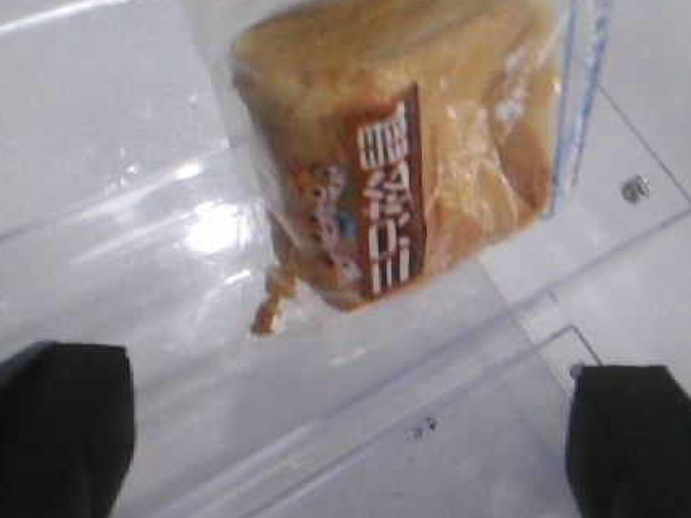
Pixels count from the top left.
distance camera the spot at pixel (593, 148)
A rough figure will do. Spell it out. Forty centimetres.
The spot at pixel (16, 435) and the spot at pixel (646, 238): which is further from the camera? The spot at pixel (646, 238).
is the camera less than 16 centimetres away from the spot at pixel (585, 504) Yes.
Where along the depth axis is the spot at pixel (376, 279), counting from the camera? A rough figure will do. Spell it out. Twenty centimetres.
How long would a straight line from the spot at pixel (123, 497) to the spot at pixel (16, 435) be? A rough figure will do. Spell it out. Twenty-three centimetres.
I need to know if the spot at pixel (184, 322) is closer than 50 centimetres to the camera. Yes.
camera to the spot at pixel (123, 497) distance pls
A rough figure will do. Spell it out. Thirty centimetres.
